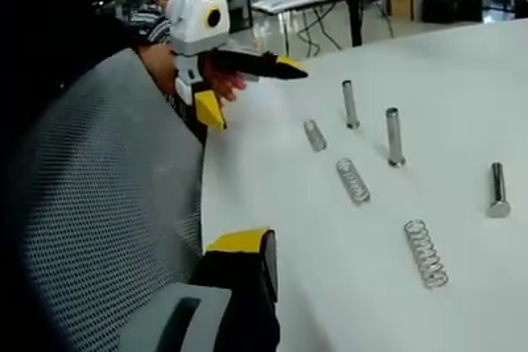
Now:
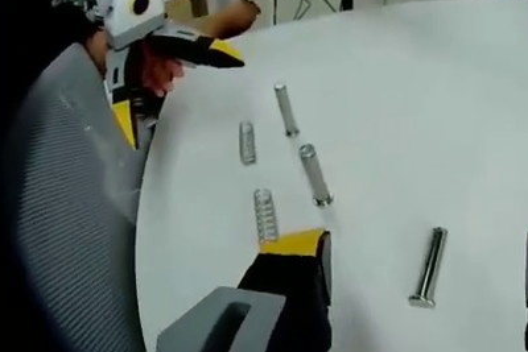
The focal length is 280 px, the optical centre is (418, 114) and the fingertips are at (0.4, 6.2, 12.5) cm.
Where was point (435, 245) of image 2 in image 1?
[497, 172]
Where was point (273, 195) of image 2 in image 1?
[354, 163]
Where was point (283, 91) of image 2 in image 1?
[348, 87]
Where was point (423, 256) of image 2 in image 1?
[489, 181]
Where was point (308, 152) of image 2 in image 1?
[392, 112]
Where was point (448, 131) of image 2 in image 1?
[479, 112]
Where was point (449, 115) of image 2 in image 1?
[477, 103]
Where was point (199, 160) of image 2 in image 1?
[269, 154]
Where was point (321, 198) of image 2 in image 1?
[396, 160]
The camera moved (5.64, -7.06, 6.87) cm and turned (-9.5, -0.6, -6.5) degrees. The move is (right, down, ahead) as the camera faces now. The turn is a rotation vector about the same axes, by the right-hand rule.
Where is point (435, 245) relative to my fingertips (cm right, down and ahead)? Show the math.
Same point in image 1: (497, 172)
Lens distortion: large, but it mostly cancels out here
With the camera's turn undone = (497, 172) rotated by (9.5, 0.6, 6.5) degrees = (494, 133)
Parallax in y = 133 - 245 = -112 px
Pixels from centre = 133 - 114 = 19 px
Depth = (focal length * move down - pixels from centre * move ahead) / parallax = (280 * (-7.06) - 19 * 6.87) / (-112) = (-1976.8 - 130.53) / (-112) = -2107.33 / (-112) = 18.8 cm
Right of the camera ~ 1.2 cm
Down from the camera ~ 9.6 cm
From the fingertips = (right, down, depth) - fingertips = (1.2, 9.6, 18.8) - (0.4, 6.2, 12.5) = (0.8, 3.4, 6.3) cm
Between the fingers? no
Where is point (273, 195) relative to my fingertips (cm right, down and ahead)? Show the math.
Same point in image 1: (354, 163)
Lens distortion: too large to triangulate
Depth ~ 20.9 cm
Right of the camera ~ -12.4 cm
Down from the camera ~ 6.9 cm
From the fingertips = (right, down, depth) - fingertips = (-12.4, 6.9, 20.9) - (0.4, 6.2, 12.5) = (-12.8, 0.7, 8.4) cm
Between the fingers? no
